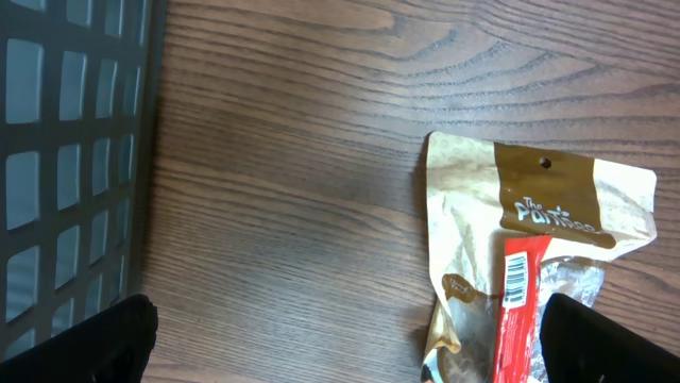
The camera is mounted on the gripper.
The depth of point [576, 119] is 22.9 centimetres.
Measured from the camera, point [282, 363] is 27.4 centimetres away.
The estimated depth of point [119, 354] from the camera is 7.6 centimetres.
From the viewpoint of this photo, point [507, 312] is 20.8 centimetres away.
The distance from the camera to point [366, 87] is 22.9 centimetres.
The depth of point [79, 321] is 17.1 centimetres.
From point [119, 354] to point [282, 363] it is 22.1 centimetres.
